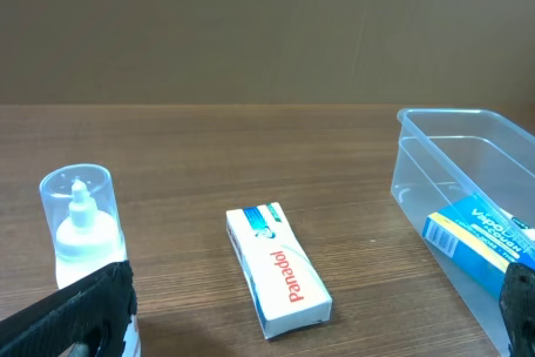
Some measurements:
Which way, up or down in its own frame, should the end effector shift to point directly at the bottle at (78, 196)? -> It's down.
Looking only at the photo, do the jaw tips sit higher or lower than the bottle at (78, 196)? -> The jaw tips are lower in the photo.
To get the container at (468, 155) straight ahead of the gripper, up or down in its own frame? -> Go down.
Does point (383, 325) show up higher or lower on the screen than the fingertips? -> In the shot, point (383, 325) appears lower than the fingertips.
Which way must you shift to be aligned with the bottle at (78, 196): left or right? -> Should be left.
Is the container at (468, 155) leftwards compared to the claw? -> no
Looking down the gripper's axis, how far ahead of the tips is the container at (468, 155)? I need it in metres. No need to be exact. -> The container at (468, 155) is 0.33 metres ahead.
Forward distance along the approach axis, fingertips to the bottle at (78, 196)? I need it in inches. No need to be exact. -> Roughly 3 inches ahead of the tips.
